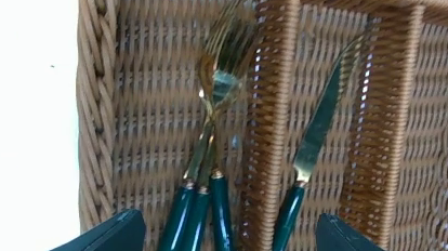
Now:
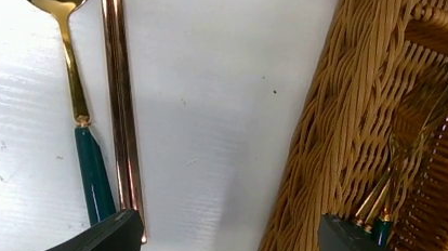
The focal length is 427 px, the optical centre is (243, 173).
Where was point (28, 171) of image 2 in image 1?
out of view
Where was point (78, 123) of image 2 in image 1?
out of view
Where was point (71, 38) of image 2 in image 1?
out of view
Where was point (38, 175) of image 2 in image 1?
out of view
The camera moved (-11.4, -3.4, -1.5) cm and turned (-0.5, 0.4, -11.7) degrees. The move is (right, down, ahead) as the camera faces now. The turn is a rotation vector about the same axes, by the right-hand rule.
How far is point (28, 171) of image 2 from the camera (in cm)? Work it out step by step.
Same point in image 1: out of view, so can't triangulate
Estimated depth ≈ 22.4 cm
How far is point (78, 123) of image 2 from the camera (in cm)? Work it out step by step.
Same point in image 1: out of view, so can't triangulate
Estimated depth ≈ 21.9 cm
